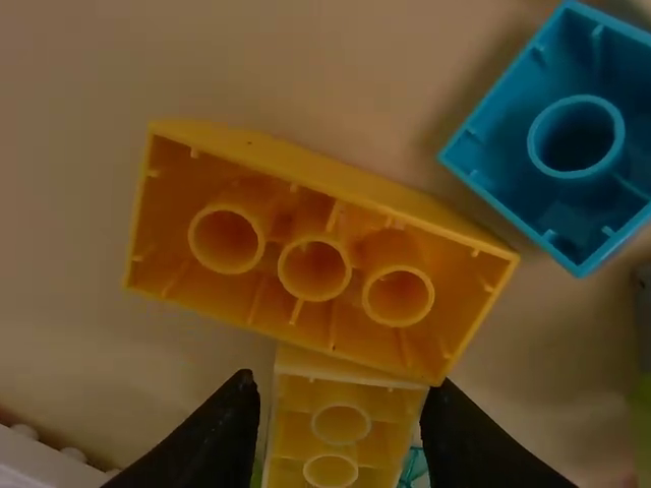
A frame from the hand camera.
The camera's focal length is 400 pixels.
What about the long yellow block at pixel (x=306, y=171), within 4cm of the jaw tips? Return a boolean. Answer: False
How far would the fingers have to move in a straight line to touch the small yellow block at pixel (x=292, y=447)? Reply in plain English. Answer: Approximately 1.6cm.
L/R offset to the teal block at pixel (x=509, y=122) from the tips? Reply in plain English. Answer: About 3.1cm to the right.
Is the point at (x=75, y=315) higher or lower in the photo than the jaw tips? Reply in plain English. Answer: The point at (x=75, y=315) is higher in the photo.
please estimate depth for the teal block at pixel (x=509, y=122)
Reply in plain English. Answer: 7.2cm from the camera.
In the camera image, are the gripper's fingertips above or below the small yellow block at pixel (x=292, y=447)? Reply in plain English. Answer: In the camera image, the gripper's fingertips are above the small yellow block at pixel (x=292, y=447).
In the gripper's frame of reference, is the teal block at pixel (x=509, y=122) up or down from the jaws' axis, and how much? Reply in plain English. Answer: Estimate: 6.2cm up.
